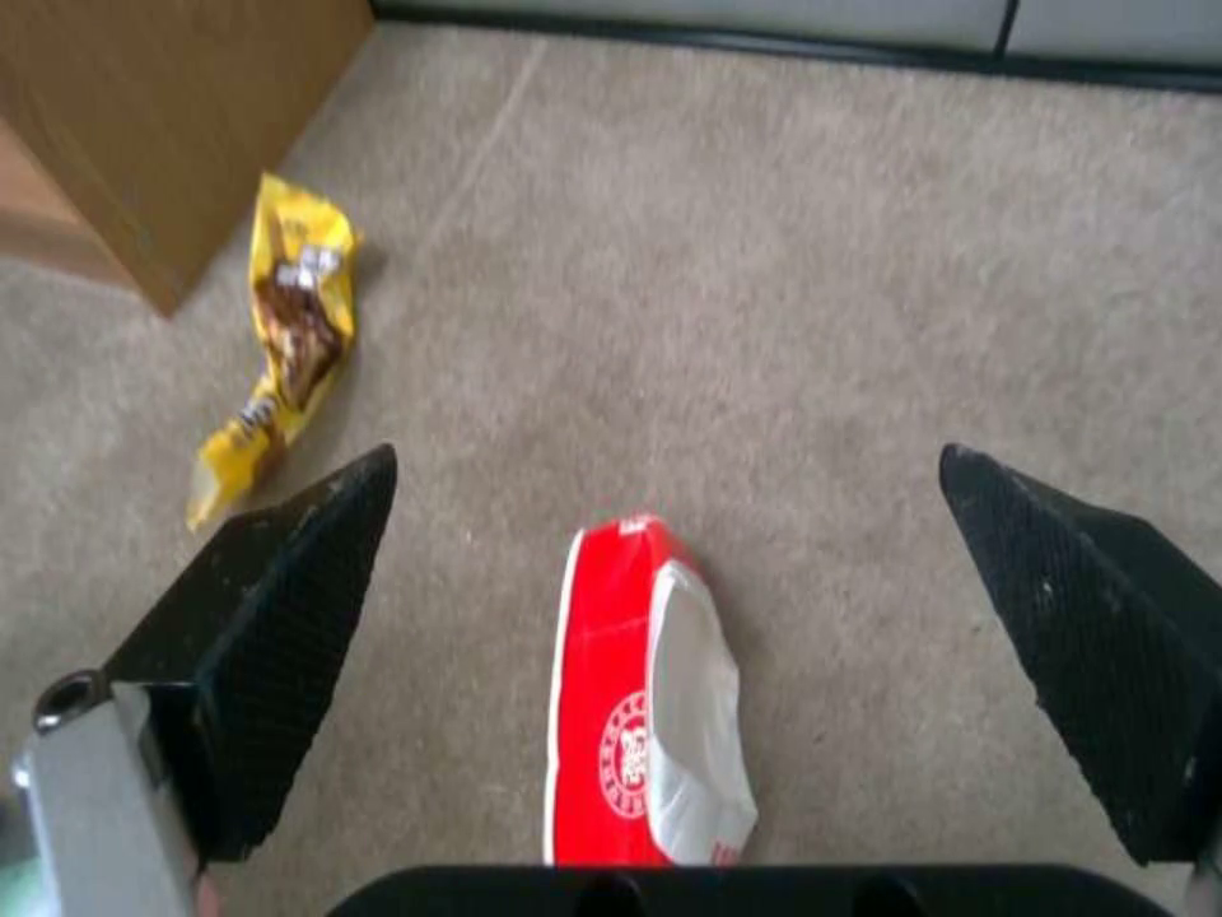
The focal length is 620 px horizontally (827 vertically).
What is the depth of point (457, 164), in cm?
48.2
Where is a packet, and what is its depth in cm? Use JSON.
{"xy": [303, 243], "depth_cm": 42.1}
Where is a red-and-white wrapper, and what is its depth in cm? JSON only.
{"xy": [676, 679], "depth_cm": 23.7}
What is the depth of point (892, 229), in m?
0.396
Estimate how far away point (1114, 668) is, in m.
0.080
